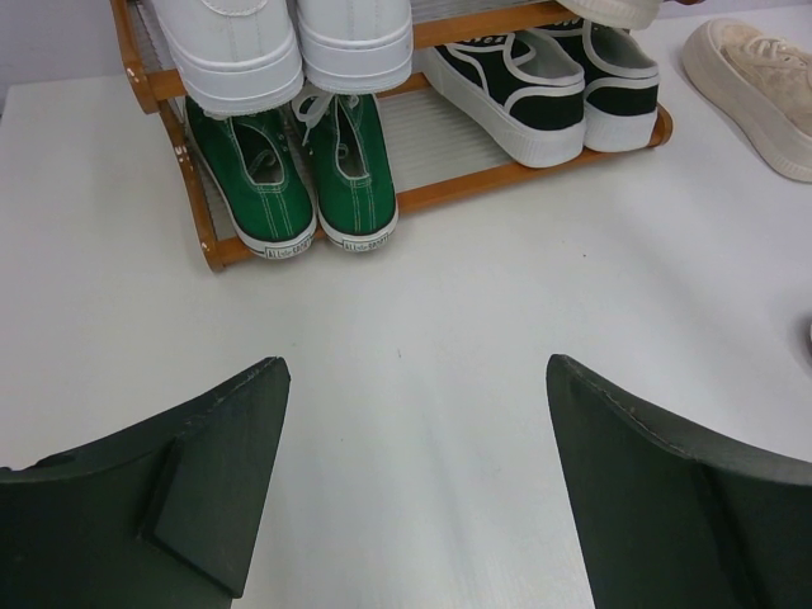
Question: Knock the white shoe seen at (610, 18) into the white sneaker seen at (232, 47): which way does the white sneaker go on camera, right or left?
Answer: left

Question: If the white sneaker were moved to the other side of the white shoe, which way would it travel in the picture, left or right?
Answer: right

